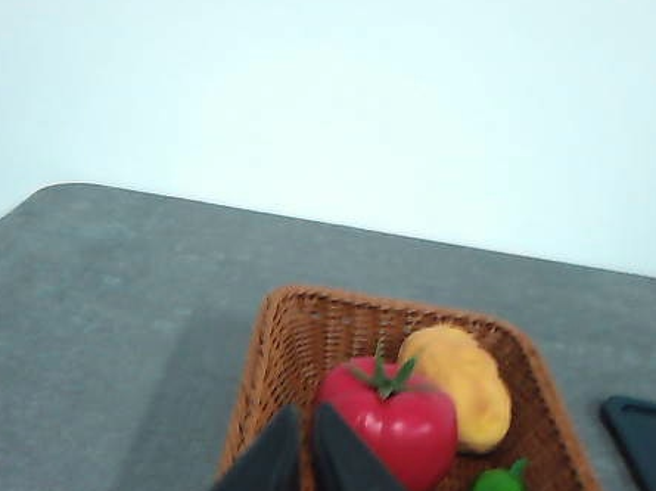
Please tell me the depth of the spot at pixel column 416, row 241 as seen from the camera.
Around 80.3 centimeters.
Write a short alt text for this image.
A robot gripper reaches toward toy-like produce on a gray surface.
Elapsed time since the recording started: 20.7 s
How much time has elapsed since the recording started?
20.7 seconds have elapsed since the recording started.
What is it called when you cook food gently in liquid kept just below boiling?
Simmering
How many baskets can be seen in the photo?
There is one basket.
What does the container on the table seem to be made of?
It seems to be made of woven wicker or a similar material.
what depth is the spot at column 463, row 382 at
Around 41.9 centimeters.
